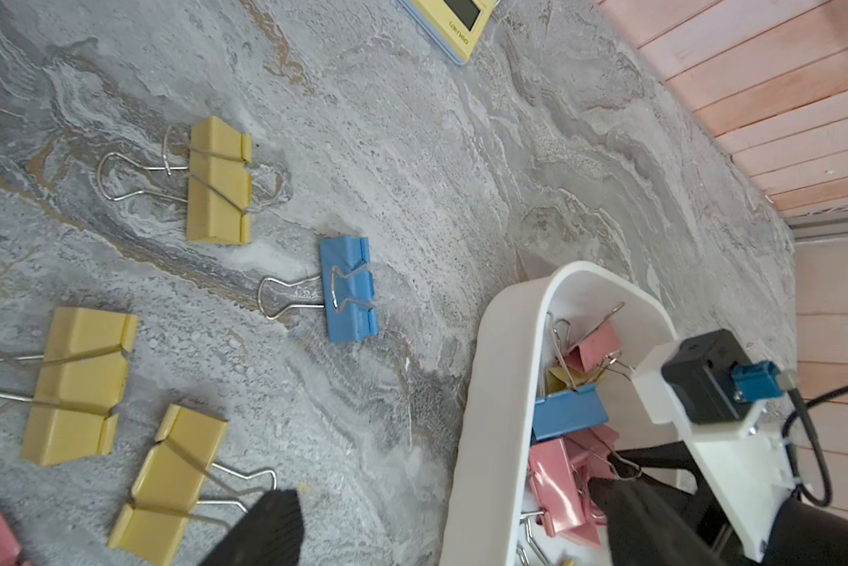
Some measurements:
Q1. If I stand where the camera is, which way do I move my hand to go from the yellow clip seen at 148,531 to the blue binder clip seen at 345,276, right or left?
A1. Right.

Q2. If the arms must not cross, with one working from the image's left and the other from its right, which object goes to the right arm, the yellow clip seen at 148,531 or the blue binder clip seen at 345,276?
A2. The blue binder clip.

